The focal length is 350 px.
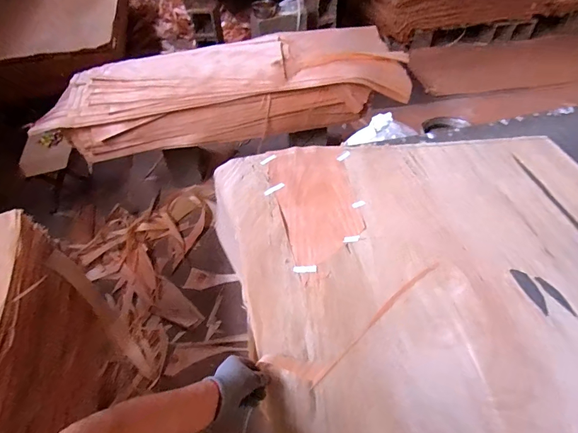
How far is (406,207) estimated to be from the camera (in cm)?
86.9

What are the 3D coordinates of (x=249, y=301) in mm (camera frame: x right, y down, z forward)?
(-81, 172, 716)

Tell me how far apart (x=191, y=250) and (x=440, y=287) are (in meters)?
1.328

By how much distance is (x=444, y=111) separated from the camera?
7.402 ft

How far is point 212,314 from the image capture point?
151.0cm

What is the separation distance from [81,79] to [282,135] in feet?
3.202

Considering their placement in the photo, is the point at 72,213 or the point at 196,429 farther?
the point at 72,213

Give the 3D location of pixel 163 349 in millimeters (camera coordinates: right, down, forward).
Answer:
(-511, 540, 1404)

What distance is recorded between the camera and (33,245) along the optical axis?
88.5 cm

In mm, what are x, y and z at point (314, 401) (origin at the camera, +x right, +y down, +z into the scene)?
(41, 304, 586)

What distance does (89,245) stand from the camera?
68.57 inches

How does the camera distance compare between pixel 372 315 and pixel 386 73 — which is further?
pixel 386 73

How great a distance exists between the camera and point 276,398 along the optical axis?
23.60 inches

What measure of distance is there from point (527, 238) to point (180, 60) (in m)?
1.563

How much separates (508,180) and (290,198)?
559 mm

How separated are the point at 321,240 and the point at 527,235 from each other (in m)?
0.445

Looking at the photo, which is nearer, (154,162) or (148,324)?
(148,324)

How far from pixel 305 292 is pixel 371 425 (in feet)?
0.818

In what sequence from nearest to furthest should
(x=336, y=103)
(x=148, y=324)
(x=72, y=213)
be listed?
(x=148, y=324) → (x=336, y=103) → (x=72, y=213)

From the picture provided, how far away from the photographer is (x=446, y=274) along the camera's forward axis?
0.738m

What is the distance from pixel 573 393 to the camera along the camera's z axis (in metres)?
0.581

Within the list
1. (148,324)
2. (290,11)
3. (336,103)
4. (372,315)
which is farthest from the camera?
(290,11)

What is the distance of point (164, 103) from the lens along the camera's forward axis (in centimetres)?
157.3
